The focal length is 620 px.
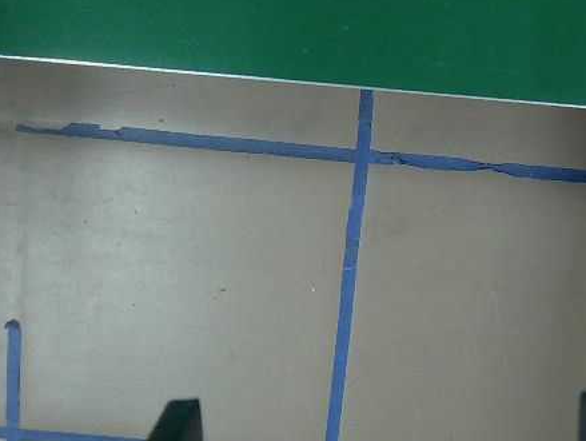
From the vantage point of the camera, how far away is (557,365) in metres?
0.470

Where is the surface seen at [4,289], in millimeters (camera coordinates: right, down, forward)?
(-214, 51, 483)

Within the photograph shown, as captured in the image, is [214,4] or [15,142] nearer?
[214,4]

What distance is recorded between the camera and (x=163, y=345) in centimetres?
48.5

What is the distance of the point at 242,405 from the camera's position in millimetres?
491

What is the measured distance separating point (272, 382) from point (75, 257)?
0.575 ft

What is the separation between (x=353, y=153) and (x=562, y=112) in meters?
0.155

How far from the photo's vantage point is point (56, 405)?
1.637ft

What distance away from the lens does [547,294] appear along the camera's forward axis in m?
0.460

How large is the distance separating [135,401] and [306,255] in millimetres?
174

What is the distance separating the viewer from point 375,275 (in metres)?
0.465

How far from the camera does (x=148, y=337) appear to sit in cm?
48.4

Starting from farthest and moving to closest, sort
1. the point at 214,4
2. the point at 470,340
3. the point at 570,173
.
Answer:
1. the point at 470,340
2. the point at 570,173
3. the point at 214,4

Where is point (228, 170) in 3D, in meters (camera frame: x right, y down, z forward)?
(-0.046, -0.037, 0.456)

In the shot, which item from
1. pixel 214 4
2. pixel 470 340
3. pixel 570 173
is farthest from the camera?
pixel 470 340

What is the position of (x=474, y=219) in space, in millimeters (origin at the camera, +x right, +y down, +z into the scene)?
(134, 0, 452)

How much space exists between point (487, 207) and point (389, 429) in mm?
188

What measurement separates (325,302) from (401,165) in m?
0.118

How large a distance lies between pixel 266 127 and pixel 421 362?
21.3cm

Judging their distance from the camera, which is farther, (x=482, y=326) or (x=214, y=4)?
(x=482, y=326)

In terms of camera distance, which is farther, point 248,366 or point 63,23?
point 248,366

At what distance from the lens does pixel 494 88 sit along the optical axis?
361mm

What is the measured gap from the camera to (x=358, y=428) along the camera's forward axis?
0.489m
